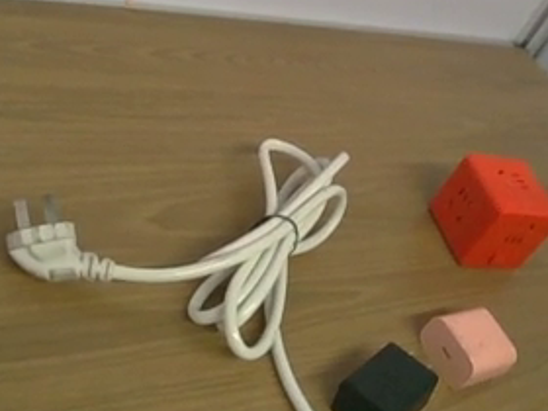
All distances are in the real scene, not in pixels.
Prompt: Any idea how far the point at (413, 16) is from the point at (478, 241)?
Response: Just about 359 mm.

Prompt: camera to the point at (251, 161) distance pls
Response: 544 mm, roughly.

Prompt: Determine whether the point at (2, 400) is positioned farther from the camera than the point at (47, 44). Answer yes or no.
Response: no

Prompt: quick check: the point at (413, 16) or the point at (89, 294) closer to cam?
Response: The point at (89, 294), by the look of it.

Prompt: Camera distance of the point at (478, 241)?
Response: It's 538 mm away.

